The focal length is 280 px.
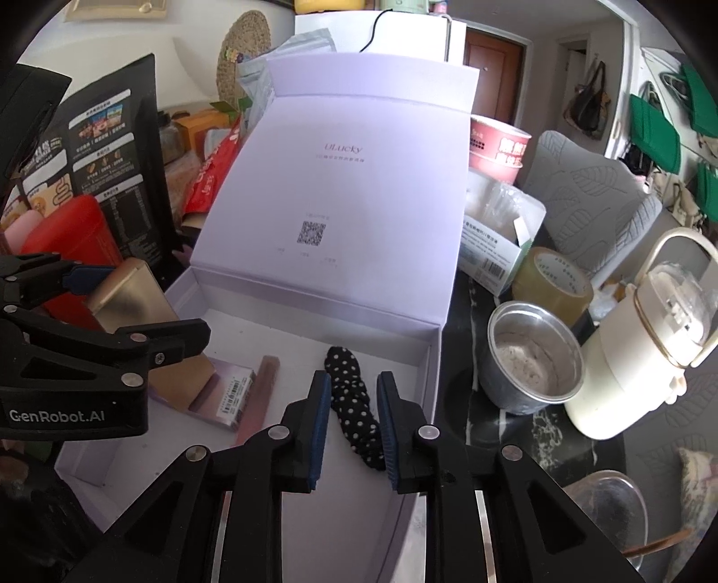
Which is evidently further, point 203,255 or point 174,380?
point 203,255

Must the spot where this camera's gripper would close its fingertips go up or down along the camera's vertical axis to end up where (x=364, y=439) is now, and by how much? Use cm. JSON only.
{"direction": "down", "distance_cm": 4.6}

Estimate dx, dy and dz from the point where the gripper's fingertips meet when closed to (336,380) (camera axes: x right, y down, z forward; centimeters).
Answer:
(-1.3, 1.6, 6.1)

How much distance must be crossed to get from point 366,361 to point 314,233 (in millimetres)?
110

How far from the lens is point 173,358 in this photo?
95 millimetres

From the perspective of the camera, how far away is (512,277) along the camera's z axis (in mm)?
282

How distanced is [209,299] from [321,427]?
0.208 m

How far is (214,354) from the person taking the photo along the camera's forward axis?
0.219 m

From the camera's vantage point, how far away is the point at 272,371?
0.659ft

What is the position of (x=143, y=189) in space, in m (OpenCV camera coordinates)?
(-0.222, -0.124, 0.211)

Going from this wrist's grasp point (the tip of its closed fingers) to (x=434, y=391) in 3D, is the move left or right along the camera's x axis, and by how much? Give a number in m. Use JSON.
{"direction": "right", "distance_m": 0.047}

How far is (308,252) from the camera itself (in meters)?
0.203

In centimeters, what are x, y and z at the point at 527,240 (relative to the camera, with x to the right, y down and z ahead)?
(18.9, -7.1, 24.9)

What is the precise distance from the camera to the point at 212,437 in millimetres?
169

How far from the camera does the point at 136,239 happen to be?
0.763 ft

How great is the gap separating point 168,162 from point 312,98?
0.246 metres

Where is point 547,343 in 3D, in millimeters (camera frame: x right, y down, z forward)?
(179, 35, 207)

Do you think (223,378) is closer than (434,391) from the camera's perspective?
No

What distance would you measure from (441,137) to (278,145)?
15.4 cm

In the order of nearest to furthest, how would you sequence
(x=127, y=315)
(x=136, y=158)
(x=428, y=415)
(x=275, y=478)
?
(x=275, y=478), (x=127, y=315), (x=428, y=415), (x=136, y=158)

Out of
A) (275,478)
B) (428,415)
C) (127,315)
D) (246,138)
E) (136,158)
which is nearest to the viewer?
(275,478)

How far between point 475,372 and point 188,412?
0.785 feet

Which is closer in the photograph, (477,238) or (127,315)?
(127,315)

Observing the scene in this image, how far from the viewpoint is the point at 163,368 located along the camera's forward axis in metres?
0.139

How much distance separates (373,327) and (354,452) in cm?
9.2

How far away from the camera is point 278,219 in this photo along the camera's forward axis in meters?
0.212

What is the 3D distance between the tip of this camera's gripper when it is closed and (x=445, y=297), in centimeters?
9.5
